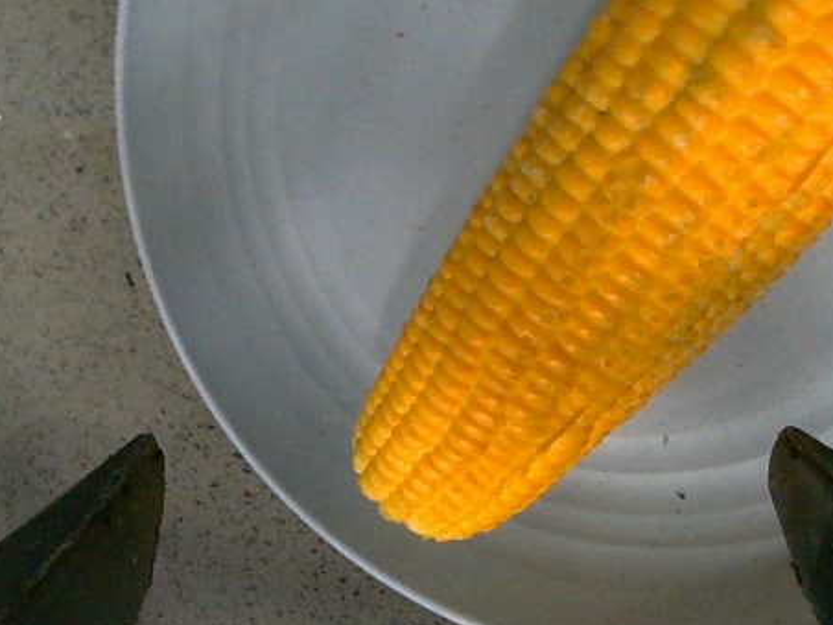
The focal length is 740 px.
Q1. Align with the plate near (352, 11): left or right?
A. right B. left
A1. B.

Q2. Align with the corn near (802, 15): left or right?
A. left B. right
A2. B.

Q3. What forward advance puts the fingertips level with the plate?
A. 0.19 m B. 0.11 m
A3. B.

